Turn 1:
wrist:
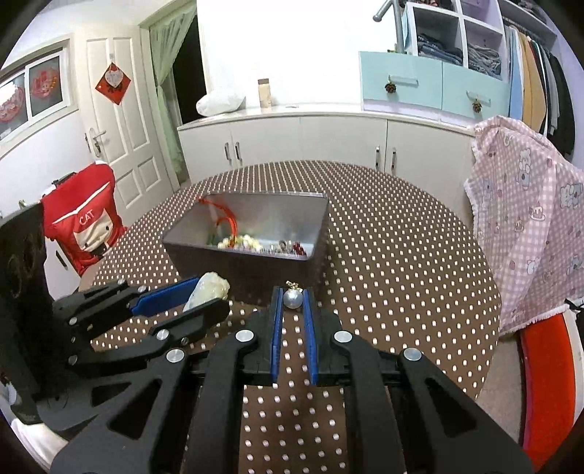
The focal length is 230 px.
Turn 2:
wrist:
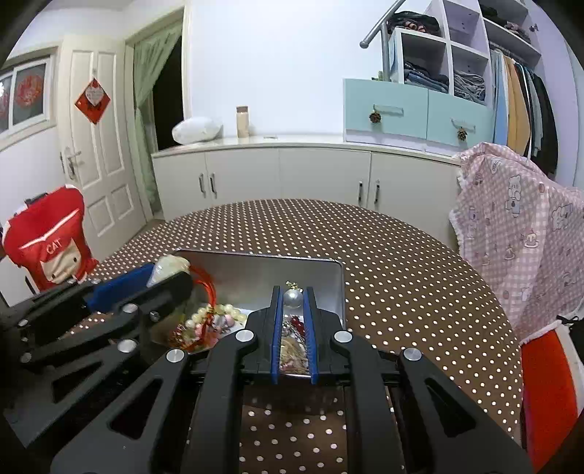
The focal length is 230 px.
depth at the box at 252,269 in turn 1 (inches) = 6.6
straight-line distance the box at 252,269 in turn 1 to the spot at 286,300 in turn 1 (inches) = 2.1
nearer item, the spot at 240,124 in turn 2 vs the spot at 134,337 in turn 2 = spot at 134,337 in turn 2
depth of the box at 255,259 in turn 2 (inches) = 6.7
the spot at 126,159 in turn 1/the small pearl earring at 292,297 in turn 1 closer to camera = small pearl earring at 292,297 in turn 1
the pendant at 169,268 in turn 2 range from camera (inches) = 4.9
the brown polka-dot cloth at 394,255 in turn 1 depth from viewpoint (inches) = 9.2
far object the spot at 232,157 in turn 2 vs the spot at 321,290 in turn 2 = spot at 232,157 in turn 2
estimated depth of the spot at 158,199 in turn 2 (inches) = 83.2
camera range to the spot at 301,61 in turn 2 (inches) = 39.8
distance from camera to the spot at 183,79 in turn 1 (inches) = 66.8
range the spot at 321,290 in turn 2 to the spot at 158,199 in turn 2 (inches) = 97.2
